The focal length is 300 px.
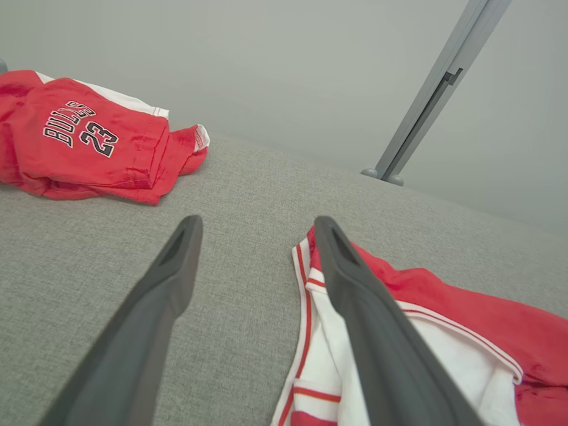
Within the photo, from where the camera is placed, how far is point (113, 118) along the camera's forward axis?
0.31 metres

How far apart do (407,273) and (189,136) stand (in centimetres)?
26.5

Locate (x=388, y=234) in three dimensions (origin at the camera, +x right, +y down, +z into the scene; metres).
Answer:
(0.113, 0.023, 0.331)

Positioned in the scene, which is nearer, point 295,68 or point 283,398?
point 283,398

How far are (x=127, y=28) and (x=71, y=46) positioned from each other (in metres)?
0.16

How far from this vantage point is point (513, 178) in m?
0.72

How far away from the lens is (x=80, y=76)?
2.204 ft

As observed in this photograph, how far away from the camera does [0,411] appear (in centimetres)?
14.1

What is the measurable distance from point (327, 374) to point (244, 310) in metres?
0.07

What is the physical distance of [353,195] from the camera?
0.38m

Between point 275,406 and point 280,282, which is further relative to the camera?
point 280,282

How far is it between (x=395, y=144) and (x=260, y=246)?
0.55m

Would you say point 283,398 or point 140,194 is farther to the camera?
point 140,194

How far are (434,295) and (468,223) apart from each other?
0.23 m

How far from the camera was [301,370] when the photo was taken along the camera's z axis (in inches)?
7.42

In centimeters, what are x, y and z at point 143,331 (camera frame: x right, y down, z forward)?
(-3.0, 2.6, 6.3)

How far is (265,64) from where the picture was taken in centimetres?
61.9

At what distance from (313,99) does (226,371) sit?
1.947ft

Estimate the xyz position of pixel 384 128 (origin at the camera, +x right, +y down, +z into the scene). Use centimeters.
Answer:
(22.7, -19.1, 67.9)

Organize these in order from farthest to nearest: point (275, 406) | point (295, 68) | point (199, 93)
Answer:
point (199, 93) > point (295, 68) > point (275, 406)

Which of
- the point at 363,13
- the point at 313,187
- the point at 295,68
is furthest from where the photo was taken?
the point at 295,68

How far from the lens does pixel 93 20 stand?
594mm

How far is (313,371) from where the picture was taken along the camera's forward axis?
0.19 meters
